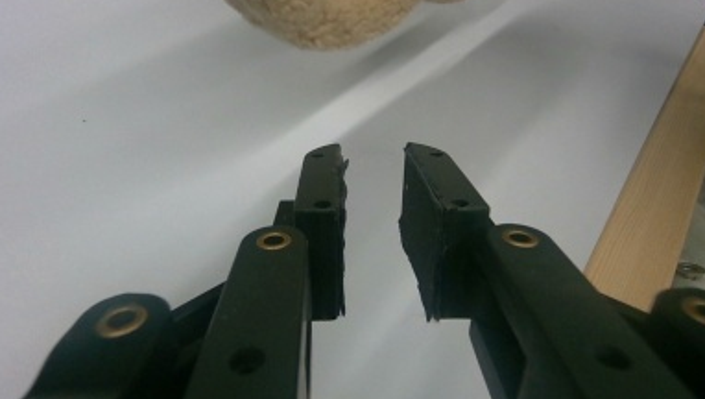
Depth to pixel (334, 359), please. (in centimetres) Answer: 15.4 centimetres.
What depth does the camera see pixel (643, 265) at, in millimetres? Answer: 235 millimetres.
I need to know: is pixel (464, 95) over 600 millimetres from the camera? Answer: No.
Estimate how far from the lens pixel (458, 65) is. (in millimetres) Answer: 282 millimetres.
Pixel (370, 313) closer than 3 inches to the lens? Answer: No.
